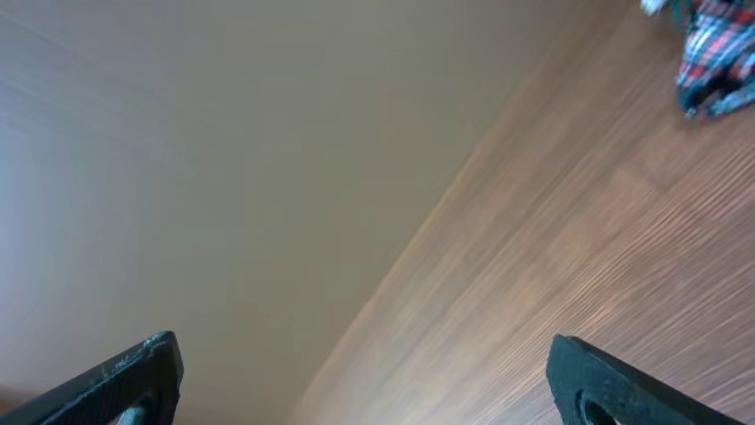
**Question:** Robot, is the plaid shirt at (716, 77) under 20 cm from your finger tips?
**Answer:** no

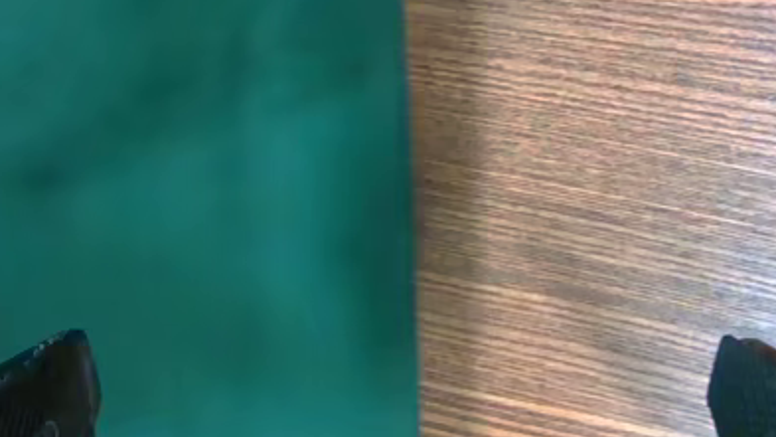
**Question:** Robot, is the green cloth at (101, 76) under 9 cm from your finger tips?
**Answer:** no

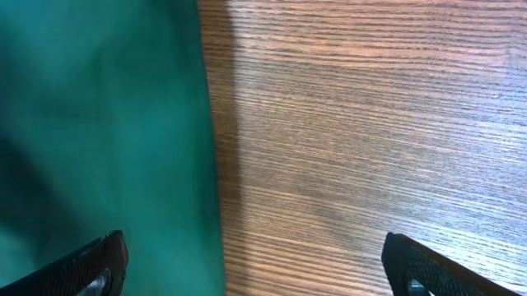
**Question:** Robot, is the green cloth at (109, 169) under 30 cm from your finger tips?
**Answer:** yes

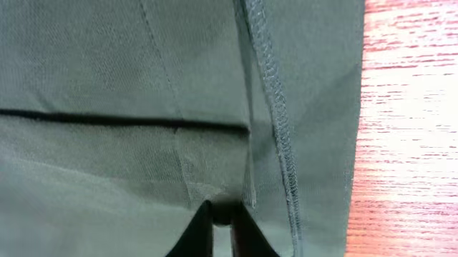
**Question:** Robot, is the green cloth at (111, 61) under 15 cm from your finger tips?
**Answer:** yes

